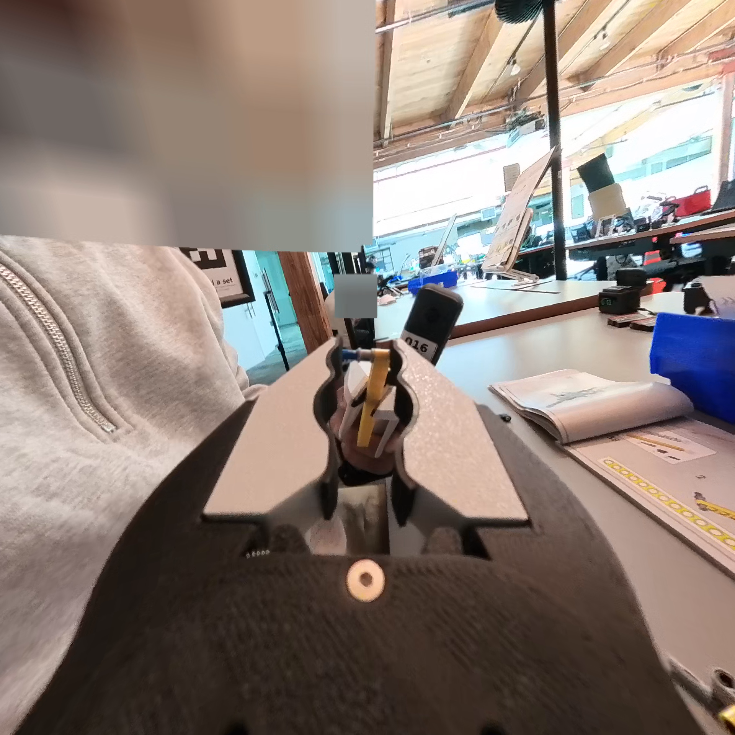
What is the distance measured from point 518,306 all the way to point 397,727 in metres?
1.001

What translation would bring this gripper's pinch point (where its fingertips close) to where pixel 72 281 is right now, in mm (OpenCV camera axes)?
(-174, -36, 29)

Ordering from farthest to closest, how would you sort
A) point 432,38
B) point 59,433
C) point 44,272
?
point 432,38 → point 44,272 → point 59,433

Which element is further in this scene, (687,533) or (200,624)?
(687,533)

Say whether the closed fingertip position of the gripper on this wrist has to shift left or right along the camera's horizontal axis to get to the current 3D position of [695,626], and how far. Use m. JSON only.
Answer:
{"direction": "right", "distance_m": 0.166}

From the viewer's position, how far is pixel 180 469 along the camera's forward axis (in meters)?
0.072

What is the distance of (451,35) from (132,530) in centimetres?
526.2

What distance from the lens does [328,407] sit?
10.6 cm

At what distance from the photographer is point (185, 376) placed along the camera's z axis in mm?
233

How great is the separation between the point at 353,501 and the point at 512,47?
579.5cm

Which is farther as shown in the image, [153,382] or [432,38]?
[432,38]

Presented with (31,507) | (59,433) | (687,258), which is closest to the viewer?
(31,507)

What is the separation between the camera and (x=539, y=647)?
1.69 inches

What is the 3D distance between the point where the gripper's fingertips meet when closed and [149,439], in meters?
0.153

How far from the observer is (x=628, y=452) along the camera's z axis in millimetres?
278

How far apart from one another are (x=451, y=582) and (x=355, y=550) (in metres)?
0.243

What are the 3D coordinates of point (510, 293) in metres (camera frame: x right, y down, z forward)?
(0.562, -0.290, 1.213)

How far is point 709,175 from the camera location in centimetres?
457.6

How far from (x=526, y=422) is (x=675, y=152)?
7083 millimetres

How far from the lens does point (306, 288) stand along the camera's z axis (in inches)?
76.01

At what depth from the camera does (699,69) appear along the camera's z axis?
4.711 metres

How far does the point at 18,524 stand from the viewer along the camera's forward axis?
109mm

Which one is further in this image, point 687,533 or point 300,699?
point 687,533

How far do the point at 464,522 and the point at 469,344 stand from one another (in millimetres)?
725

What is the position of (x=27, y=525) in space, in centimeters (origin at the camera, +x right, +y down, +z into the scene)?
(-12.3, 5.7, 11.1)

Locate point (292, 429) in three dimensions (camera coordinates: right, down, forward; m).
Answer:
(-0.020, 0.017, 0.083)

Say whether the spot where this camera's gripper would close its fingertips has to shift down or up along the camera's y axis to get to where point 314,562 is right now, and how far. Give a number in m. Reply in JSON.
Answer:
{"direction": "down", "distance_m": 0.047}
